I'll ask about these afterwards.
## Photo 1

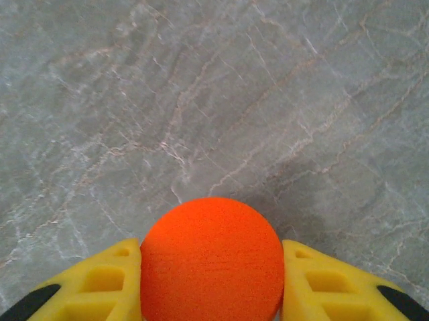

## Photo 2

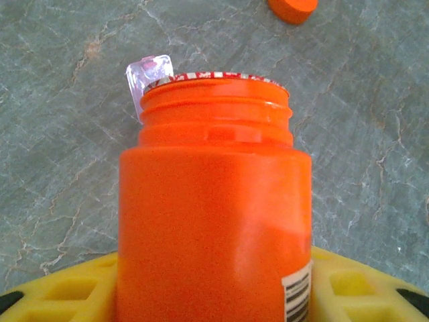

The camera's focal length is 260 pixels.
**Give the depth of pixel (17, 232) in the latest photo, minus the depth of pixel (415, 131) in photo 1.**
28 millimetres

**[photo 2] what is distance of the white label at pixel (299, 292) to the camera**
58 millimetres

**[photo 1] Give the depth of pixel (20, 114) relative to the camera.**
175 millimetres

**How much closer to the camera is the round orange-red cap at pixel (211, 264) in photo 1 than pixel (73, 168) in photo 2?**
94 millimetres

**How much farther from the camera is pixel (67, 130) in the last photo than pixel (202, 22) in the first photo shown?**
23 millimetres

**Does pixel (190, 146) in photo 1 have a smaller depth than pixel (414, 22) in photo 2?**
yes

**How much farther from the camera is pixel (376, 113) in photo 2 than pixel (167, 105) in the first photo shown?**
132 millimetres

